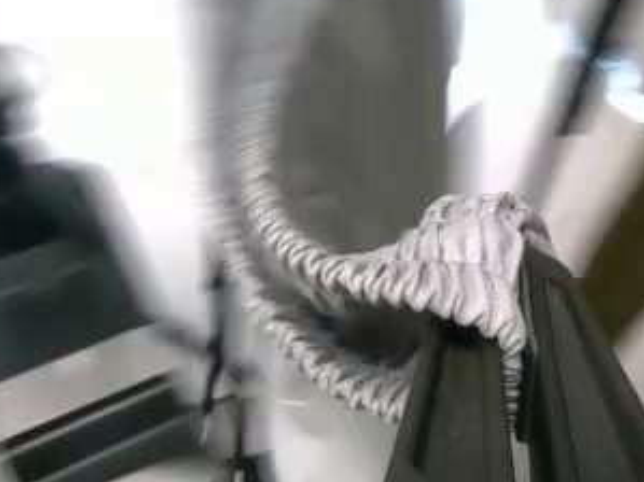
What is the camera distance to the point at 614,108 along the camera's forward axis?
156.8 cm

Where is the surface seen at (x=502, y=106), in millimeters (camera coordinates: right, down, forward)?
(413, -309, 1569)

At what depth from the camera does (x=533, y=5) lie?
5.954ft

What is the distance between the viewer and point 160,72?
62.94 inches

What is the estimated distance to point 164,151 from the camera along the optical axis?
1.454 metres

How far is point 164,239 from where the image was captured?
51.84 inches

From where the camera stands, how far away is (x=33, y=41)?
64.98 inches

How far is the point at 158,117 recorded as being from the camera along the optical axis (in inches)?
59.59

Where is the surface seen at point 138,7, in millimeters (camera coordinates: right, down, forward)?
(-409, -536, 1733)

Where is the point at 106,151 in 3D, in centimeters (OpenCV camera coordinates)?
(-40.6, -17.0, 144.8)

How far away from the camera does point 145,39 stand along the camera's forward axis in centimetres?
166.3

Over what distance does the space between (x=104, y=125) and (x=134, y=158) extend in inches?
4.32

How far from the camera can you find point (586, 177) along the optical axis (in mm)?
1441
